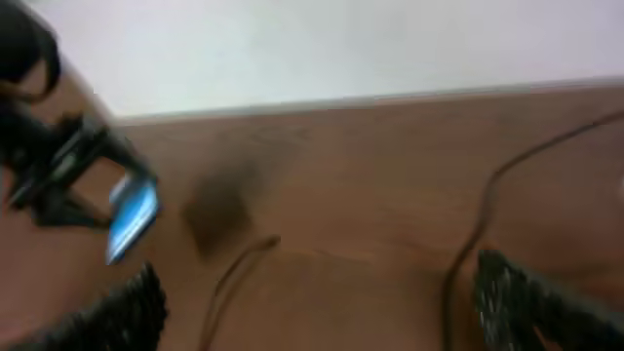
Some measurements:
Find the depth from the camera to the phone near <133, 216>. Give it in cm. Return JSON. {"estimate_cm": 34.5}
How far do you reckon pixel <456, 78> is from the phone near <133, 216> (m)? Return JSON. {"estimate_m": 0.519}
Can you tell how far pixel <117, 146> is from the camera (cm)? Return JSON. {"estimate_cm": 31.6}
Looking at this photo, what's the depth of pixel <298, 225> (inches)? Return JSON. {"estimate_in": 16.5}
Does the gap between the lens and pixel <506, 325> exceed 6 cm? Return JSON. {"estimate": true}
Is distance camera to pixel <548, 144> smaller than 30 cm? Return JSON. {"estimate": false}
